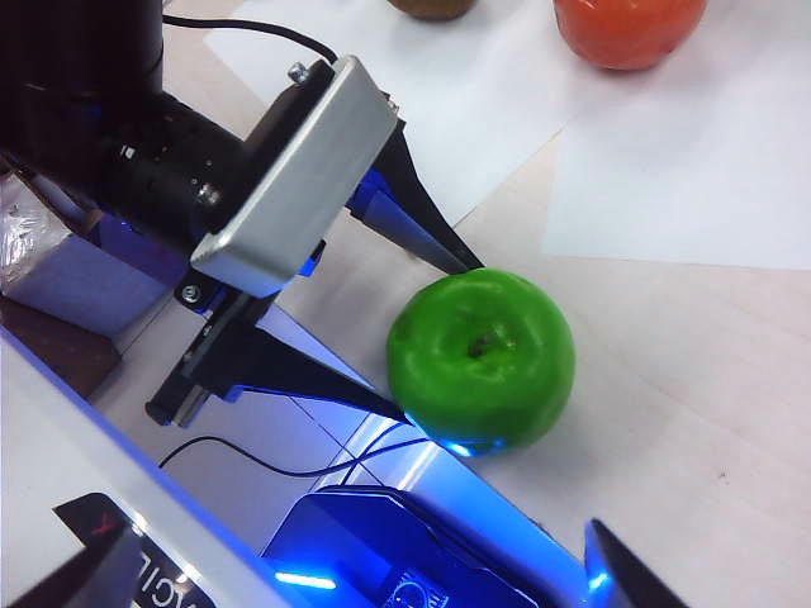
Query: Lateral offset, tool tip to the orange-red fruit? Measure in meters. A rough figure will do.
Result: right: 0.11
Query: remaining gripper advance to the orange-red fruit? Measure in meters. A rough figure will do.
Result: 0.25
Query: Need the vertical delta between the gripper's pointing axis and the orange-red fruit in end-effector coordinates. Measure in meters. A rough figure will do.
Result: up: 0.05
